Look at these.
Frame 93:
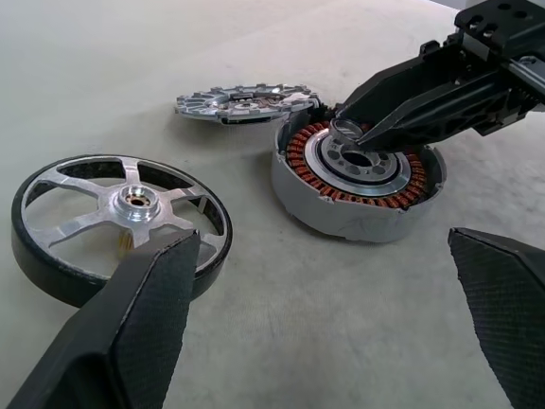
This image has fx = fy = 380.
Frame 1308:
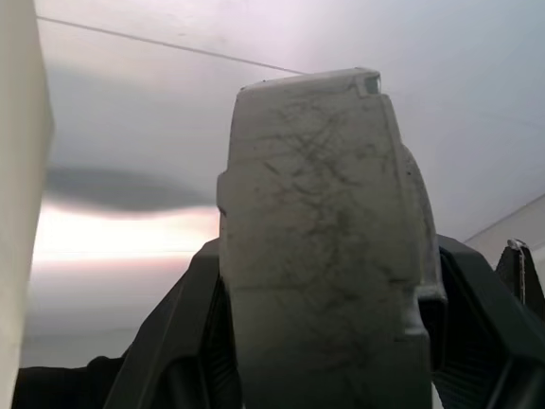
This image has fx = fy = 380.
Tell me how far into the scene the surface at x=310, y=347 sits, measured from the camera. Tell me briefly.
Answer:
Maybe 2.4 inches.
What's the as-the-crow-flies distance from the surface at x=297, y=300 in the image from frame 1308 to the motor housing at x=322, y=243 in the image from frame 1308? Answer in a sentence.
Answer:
That's roughly 0.4 inches.
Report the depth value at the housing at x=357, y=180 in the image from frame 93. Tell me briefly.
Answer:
Roughly 7.6 inches.
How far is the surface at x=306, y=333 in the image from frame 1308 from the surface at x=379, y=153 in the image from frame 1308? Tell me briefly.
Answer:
Looks like 1.3 inches.
